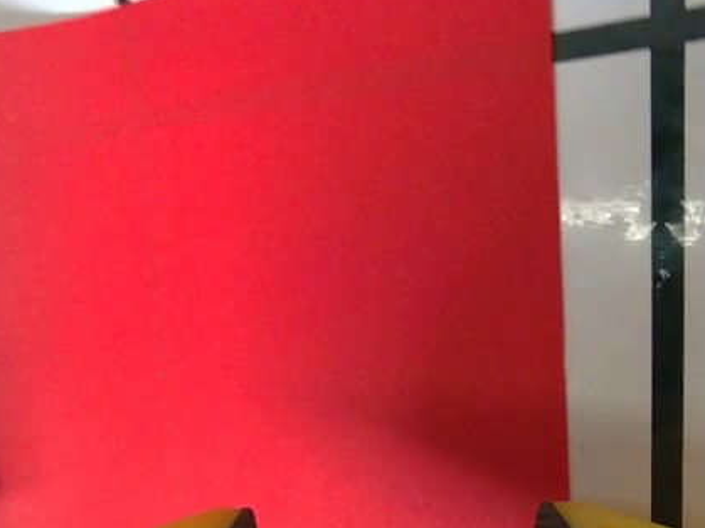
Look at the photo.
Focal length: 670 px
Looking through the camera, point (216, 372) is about 13.2 cm away.
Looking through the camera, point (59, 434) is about 16.8 cm away.
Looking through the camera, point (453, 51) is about 9.5 cm away.
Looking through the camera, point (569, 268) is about 8.9 cm away.
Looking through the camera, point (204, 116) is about 12.5 cm away.
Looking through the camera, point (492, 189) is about 9.4 cm away.
